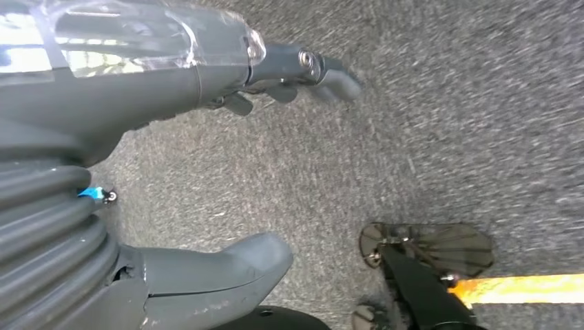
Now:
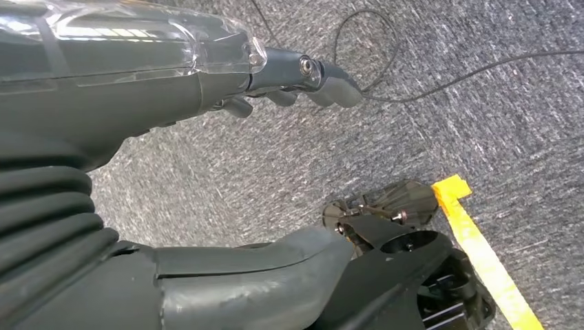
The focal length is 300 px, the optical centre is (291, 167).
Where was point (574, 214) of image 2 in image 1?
out of view
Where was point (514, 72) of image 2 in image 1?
out of view
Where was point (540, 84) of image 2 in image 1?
out of view
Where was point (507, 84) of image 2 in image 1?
out of view
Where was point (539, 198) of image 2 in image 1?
out of view
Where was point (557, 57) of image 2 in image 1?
out of view
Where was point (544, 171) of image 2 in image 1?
out of view
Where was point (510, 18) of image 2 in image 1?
out of view
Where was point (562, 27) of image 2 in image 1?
out of view
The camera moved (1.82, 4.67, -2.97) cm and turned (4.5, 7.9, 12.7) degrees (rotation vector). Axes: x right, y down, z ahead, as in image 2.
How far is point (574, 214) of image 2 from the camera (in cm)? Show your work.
Match in image 1: out of view, so can't triangulate
Depth by eye ≈ 52.2 cm
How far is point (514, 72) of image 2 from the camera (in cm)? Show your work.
Match in image 1: out of view, so can't triangulate
Depth by eye ≈ 52.9 cm
